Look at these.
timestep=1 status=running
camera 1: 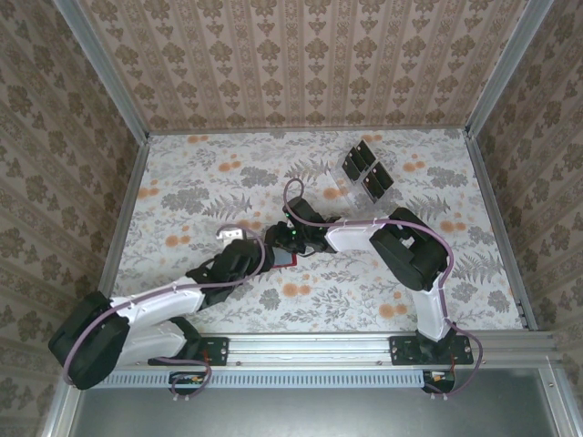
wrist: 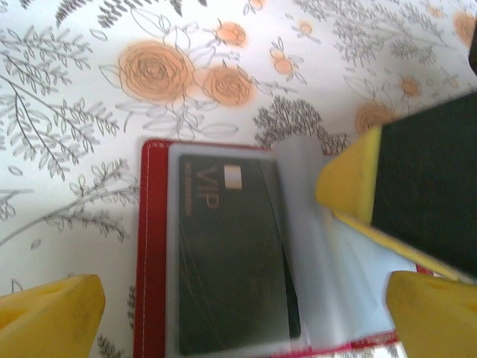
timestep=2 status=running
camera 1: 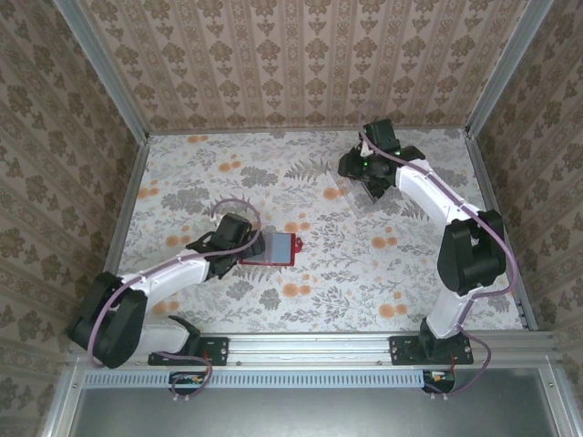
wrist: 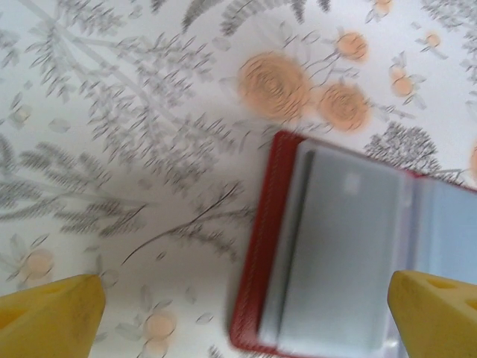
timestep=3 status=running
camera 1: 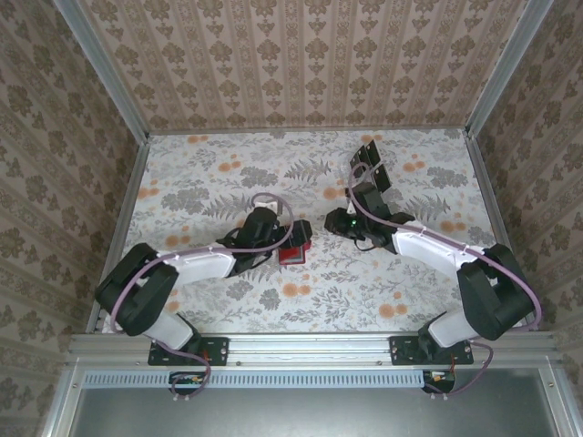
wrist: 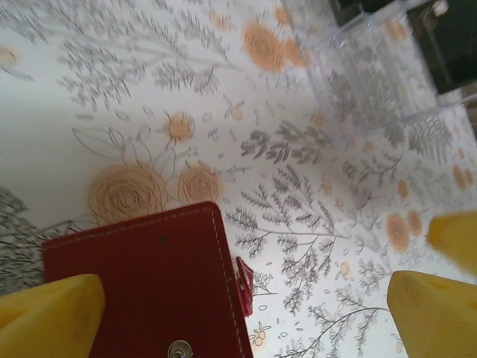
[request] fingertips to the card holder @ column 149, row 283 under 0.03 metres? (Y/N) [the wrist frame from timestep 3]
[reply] N
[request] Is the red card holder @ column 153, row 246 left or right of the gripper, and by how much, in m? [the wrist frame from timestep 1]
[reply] The lateral move that lines the hand up with the red card holder @ column 153, row 246 is 0.040 metres to the left.
